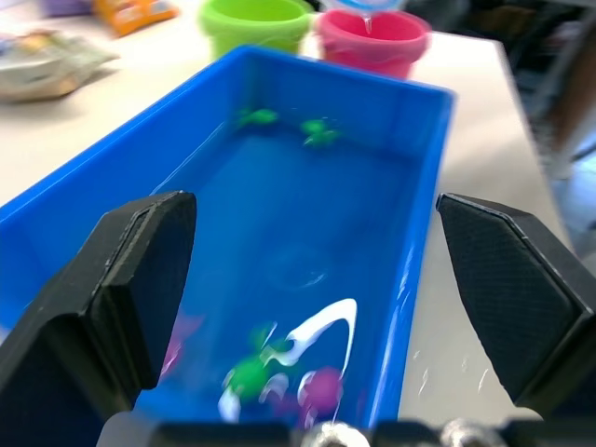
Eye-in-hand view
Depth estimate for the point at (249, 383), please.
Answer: Measured from the camera, the point at (249, 383) is 6.8in away.
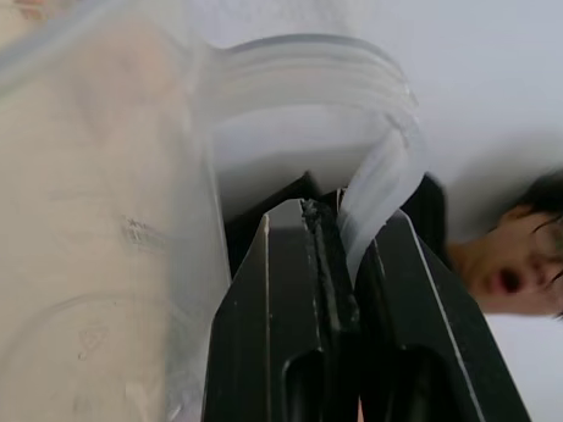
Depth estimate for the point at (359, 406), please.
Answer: Measured from the camera, the point at (359, 406) is 2.6in away.
